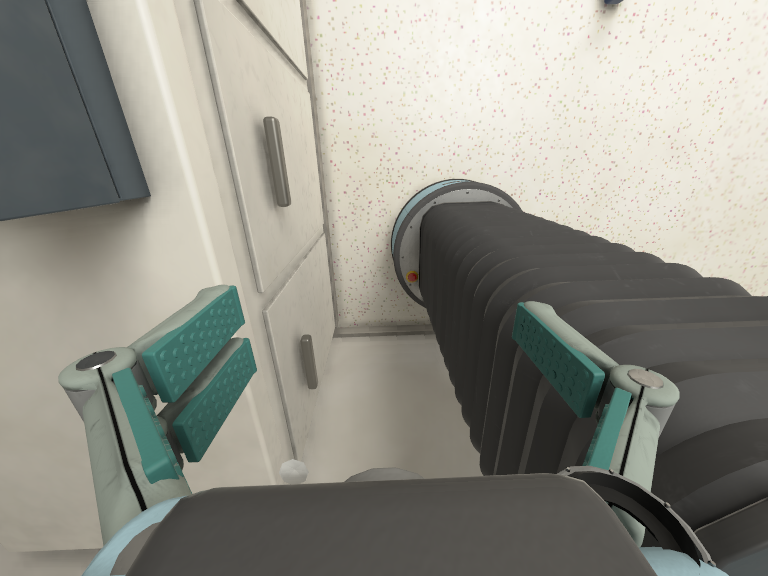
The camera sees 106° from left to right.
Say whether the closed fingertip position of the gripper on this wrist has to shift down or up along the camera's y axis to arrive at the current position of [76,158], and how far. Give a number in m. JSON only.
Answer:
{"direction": "up", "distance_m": 0.126}

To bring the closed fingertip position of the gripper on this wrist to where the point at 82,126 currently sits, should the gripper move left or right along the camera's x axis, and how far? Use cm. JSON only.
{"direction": "left", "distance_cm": 26.0}

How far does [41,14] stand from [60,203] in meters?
0.143

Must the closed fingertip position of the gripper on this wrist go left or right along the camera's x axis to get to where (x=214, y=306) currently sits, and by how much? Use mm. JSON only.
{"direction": "left", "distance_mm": 61}

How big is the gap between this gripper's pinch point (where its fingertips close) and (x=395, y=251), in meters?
0.930

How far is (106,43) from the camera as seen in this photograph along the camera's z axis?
277 millimetres

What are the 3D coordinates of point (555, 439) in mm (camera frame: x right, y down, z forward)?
(152, 135, 258)

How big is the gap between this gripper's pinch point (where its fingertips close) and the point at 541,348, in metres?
0.065

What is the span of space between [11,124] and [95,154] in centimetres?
6.0

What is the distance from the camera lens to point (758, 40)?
1022mm

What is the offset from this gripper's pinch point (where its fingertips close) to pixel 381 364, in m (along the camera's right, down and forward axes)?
(-0.009, 0.301, 1.071)

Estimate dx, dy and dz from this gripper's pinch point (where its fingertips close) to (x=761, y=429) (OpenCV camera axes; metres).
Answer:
(0.209, 0.061, 0.028)

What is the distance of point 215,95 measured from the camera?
0.413 m

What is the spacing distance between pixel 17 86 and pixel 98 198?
0.084 metres

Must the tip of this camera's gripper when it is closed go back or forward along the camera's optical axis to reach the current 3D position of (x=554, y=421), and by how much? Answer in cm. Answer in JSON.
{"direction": "forward", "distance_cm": 12.3}

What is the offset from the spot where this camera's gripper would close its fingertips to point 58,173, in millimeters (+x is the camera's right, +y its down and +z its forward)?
(-258, -108, 99)

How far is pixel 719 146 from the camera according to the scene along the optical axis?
1.156 metres

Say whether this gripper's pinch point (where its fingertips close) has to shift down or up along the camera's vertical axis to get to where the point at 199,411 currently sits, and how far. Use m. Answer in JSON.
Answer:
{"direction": "down", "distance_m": 0.025}

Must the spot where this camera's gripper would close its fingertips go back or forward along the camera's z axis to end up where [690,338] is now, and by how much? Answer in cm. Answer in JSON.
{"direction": "forward", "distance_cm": 9.8}

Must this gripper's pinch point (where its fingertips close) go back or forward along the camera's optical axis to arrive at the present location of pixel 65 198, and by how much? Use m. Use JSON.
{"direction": "forward", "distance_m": 0.104}
